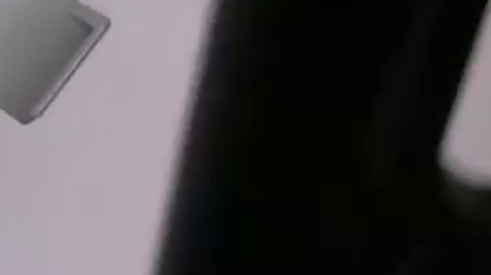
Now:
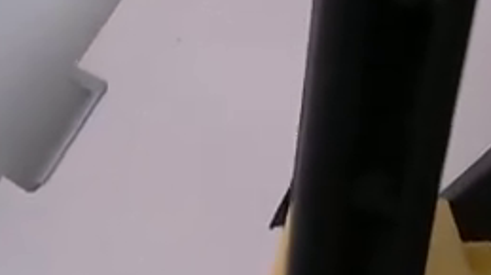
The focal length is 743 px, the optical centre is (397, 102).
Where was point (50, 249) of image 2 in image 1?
[42, 183]
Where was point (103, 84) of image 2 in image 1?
[106, 21]
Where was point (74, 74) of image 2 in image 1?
[76, 10]
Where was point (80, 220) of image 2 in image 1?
[75, 156]
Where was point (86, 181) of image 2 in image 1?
[83, 116]
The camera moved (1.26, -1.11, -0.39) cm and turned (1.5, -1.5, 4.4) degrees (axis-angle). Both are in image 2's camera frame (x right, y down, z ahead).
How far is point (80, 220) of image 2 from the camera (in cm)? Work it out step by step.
Same point in image 1: (75, 156)
Lens distortion: small
Without the rotation = (75, 156) rotated by (-1.5, 1.5, -4.4) degrees = (103, 199)
Disparity in x = 103 - 80 = 23 px
Pixels from centre = 103 - 397 = -294 px
Depth = (focal length * move right - pixels from centre * move ahead) / disparity = (743 * 1.26 - (-294) * (-0.39)) / 23 = (936.18 - 114.66) / 23 = 821.52 / 23 = 35.7 cm
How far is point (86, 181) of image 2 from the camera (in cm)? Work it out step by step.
Same point in image 1: (83, 116)
Lens distortion: small
Without the rotation = (83, 116) rotated by (-1.5, 1.5, -4.4) degrees = (108, 158)
Disparity in y = 158 - 181 = -23 px
Pixels from centre = 158 - 102 = 56 px
Depth = (focal length * move down - pixels from centre * move ahead) / disparity = (743 * (-1.11) - 56 * (-0.39)) / (-23) = (-824.73 - (-21.84)) / (-23) = -802.89 / (-23) = 34.9 cm
